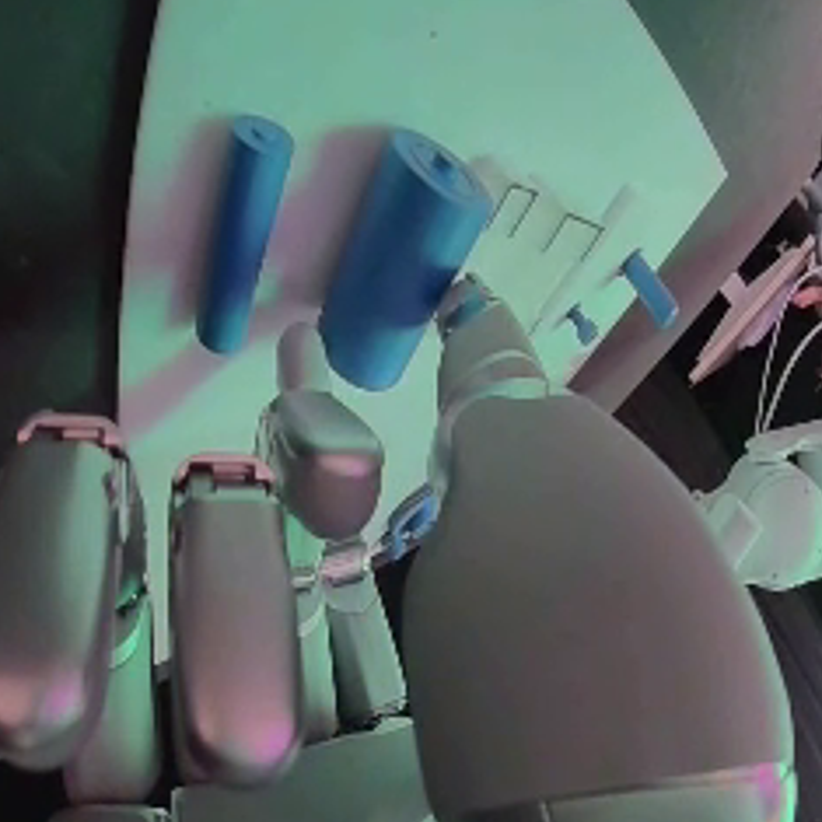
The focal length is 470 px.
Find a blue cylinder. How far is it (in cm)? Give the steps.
Position in the image: (257, 173)
Endpoints: (219, 352), (266, 119)
Span in the image = √((266 - 219)² + (352 - 119)²) = 238 px
Actual span ≈ 4.8 cm
Distance from the camera = focal length × actual span / span in the image = 470 × 4.8 / 238 = 9.5 cm
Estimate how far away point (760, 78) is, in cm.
21.9
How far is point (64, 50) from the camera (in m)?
0.061
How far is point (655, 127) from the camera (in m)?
0.187
